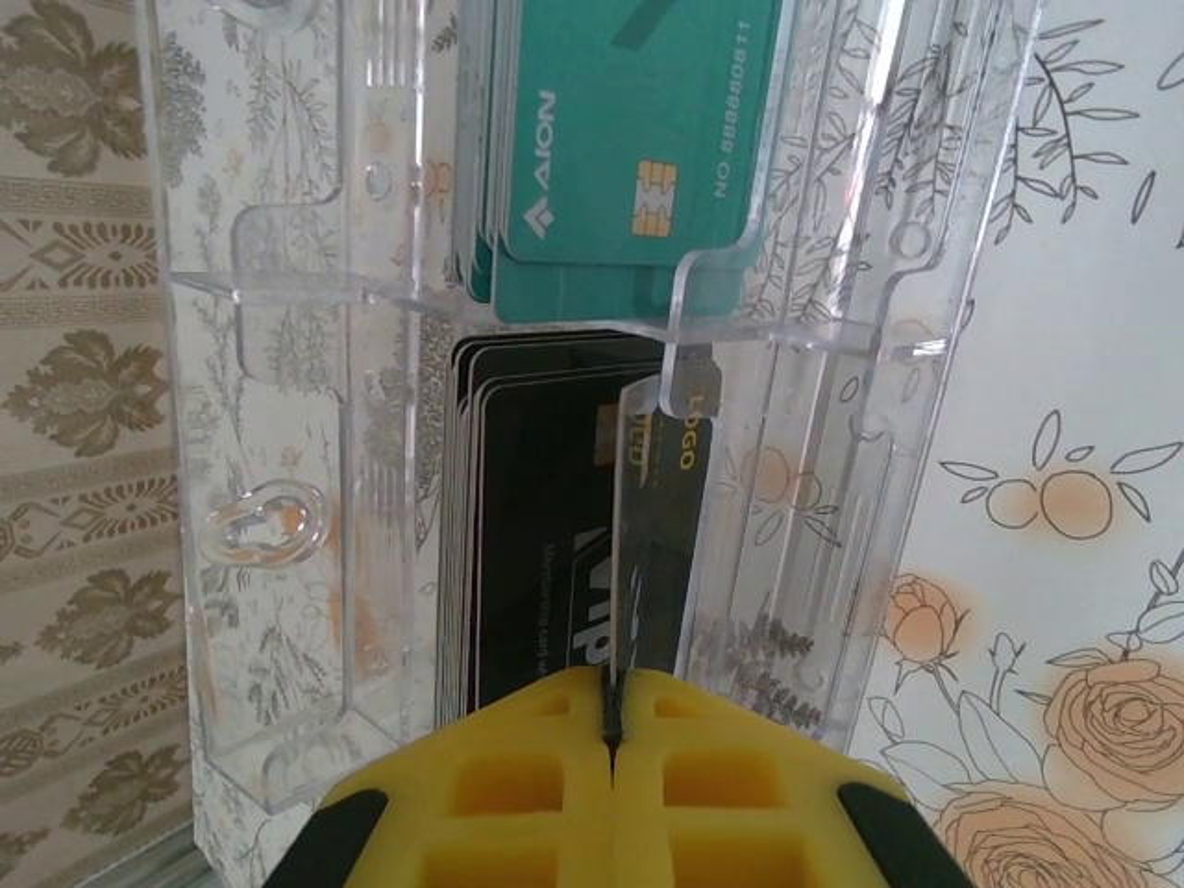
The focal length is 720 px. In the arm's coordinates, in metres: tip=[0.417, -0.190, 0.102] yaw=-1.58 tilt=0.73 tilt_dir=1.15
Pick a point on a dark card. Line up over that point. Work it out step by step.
Dark card: at (639, 537)
Where the gripper would land: (852, 545)
Offset right in the image ≈ -0.004 m
Offset up in the image ≈ 0.020 m
Image right, in the arm's axes = (cos(yaw), sin(yaw)) = (cos(-1.58), sin(-1.58)) = (-0.009, -1.000)
Image up, in the arm's axes = (-sin(yaw), cos(yaw)) = (1.000, -0.009)
Move = offset right * image right + offset up * image up = -0.004 * (-0.009, -1.000) + 0.020 * (1.000, -0.009) = (0.020, 0.004) m
New position = tip + move = (0.417, -0.190) + (0.020, 0.004) = (0.437, -0.186) m
Length of the move = sqrt(0.020^2 + 0.004^2) = 0.02040 m
Lined up before moving (within 0.02 m)? 0.02040 >= 0.02, so no
